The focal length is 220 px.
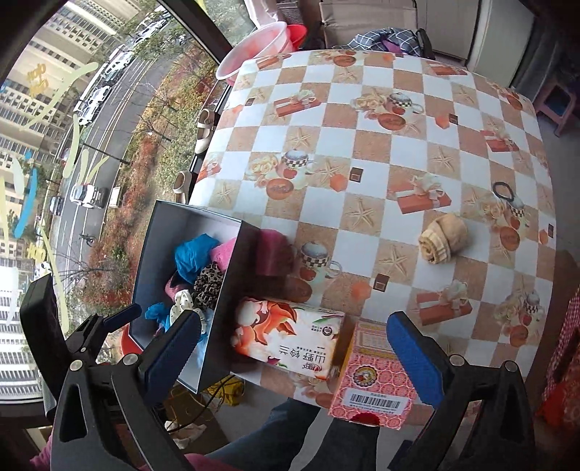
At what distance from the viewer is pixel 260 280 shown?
37.0 centimetres

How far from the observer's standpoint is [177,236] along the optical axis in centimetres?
42.5

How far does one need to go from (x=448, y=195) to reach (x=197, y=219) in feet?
1.54

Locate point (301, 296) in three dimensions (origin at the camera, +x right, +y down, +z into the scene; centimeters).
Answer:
(1.4, 7.7, 34.8)

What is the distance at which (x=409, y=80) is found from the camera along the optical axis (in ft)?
1.04

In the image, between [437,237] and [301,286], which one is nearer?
[437,237]

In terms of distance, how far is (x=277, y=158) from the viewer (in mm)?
391

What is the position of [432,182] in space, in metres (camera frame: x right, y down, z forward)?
(0.227, -0.107, 0.301)

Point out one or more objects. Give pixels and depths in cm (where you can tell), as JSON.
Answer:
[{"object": "black hair tie", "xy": [503, 190]}, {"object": "floral tissue box", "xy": [286, 342], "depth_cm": 27.8}, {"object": "pink patterned carton", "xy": [373, 380], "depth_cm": 16.5}, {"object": "dark pink sponge", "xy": [270, 254], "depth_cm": 32.8}, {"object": "rolled tan towel", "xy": [444, 237], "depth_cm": 24.3}]

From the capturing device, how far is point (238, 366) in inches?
14.27

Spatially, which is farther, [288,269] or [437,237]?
[288,269]

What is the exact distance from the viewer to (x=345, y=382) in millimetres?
172

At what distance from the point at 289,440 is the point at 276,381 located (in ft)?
0.80

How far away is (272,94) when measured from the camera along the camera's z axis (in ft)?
1.36

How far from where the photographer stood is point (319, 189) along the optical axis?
359 millimetres

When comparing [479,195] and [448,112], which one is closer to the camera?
[479,195]

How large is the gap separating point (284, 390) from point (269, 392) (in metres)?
0.71

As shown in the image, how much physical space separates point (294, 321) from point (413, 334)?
0.21m
